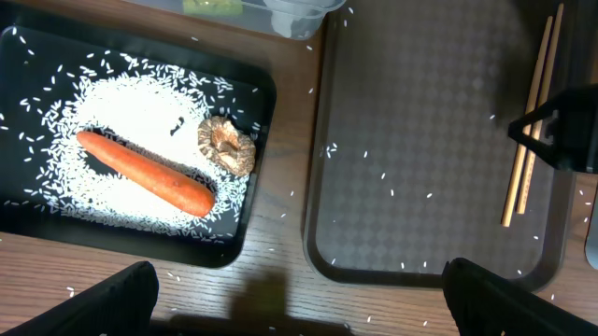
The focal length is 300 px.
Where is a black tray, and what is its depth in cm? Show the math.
Location: (63, 38)
Opposite edges: (98, 247), (140, 38)
Span in pixels = sqrt((140 - 98)**2 + (247 - 38)**2) = 213 px
Physical span ~ 20.0 cm
Distance = focal length * physical span / span in pixels = 300 * 20.0 / 213 = 28.2 cm
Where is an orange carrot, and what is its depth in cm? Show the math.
Location: (173, 187)
Opposite edges: (79, 140), (211, 206)
Span in pixels = sqrt((211 - 79)**2 + (206 - 140)**2) = 148 px
Physical span ~ 13.6 cm
Distance = focal length * physical span / span in pixels = 300 * 13.6 / 148 = 27.6 cm
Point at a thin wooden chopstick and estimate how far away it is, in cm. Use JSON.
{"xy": [519, 155], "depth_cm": 34.1}
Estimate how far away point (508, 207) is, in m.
0.342
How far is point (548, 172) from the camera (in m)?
0.346
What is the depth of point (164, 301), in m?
0.307
